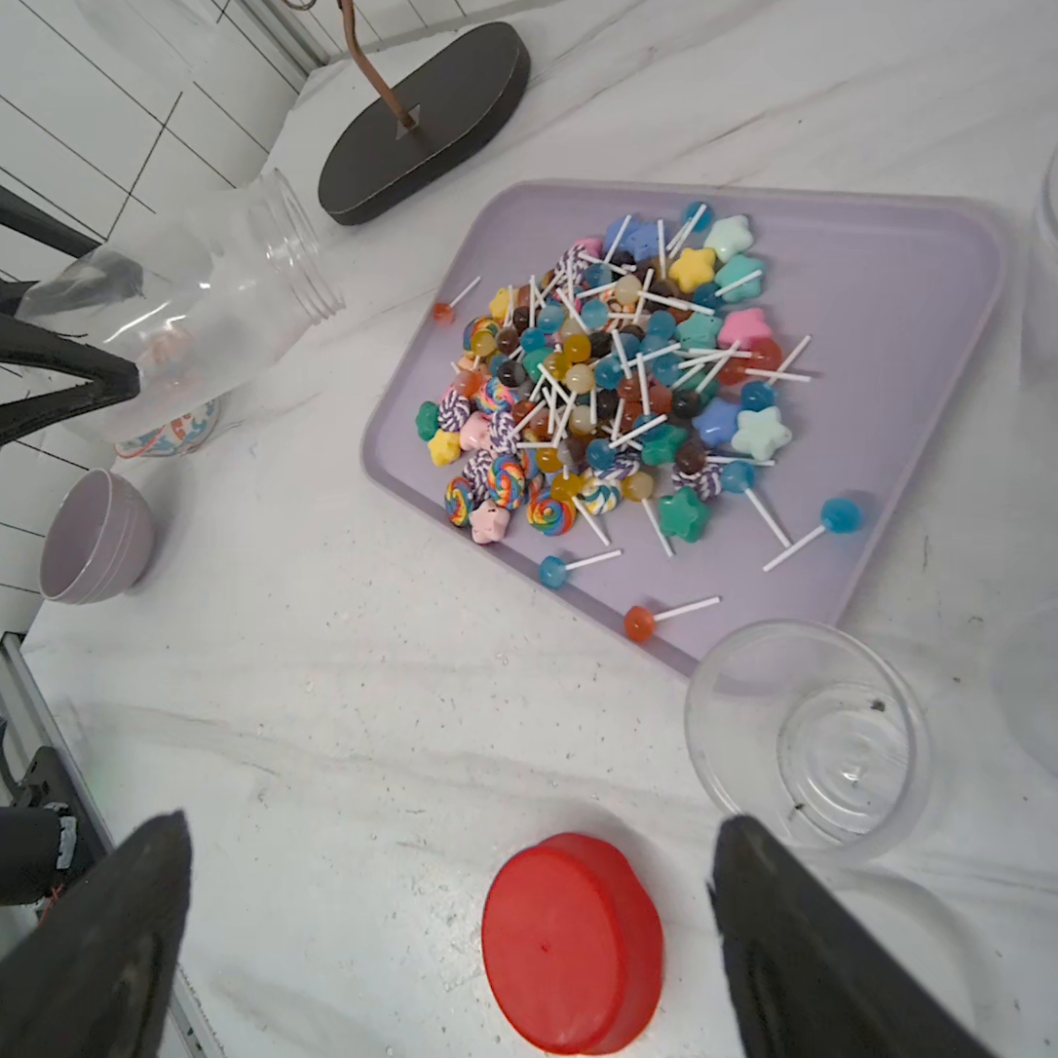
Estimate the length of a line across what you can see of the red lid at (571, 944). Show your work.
Actual size ~ 7.2 cm
Opposite edges: (482, 944), (661, 944)
Size in pixels = 661 - 482 = 179 px
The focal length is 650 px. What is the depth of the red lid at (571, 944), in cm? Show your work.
Depth = focal length * actual size / size in pixels = 650 * 7.2 / 179 = 26.1 cm
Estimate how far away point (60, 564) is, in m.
0.599
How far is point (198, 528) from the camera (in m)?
0.575
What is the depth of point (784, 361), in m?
0.312
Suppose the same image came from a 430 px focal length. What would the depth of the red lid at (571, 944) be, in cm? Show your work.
Depth = focal length * actual size / size in pixels = 430 * 7.2 / 179 = 17.3 cm
